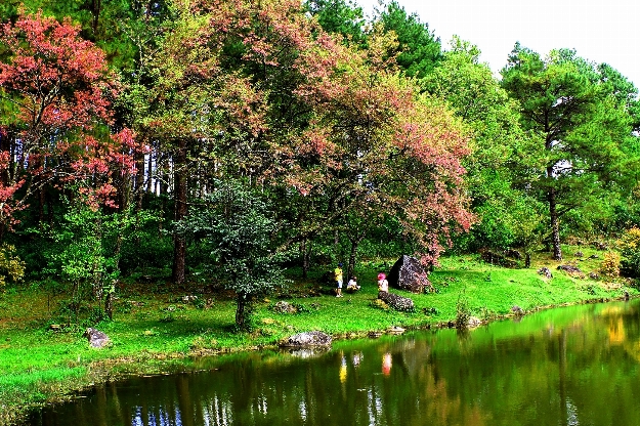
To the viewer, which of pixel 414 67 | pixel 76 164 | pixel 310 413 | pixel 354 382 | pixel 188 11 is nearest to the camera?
pixel 310 413

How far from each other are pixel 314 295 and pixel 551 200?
24053 mm

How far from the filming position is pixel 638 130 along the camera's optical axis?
8004 centimetres

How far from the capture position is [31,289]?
1107 inches

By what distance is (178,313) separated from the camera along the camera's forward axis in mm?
24237

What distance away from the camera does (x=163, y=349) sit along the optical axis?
65.1 feet

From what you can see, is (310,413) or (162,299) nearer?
(310,413)

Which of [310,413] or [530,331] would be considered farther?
[530,331]

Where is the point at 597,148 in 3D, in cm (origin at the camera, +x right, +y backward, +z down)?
(1868, -4465, -432)

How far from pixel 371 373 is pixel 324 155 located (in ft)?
37.5

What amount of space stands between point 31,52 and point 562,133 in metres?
37.1

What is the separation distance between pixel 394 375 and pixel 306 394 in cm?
328

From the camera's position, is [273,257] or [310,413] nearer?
[310,413]

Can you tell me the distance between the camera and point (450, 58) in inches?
1560

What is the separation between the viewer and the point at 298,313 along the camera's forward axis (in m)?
25.7

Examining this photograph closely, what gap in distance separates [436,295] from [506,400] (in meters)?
17.2

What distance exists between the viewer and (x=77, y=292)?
23.5 metres

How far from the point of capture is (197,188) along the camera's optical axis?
28.5 m

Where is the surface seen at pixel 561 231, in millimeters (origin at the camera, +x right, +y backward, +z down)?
(18921, -51707, 1493)

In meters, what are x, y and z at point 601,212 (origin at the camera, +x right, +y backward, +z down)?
(19.42, -45.74, -0.03)

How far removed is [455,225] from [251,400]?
70.9 ft

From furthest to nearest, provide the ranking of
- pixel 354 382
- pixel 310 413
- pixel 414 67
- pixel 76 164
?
pixel 414 67, pixel 76 164, pixel 354 382, pixel 310 413

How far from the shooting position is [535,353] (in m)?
20.9
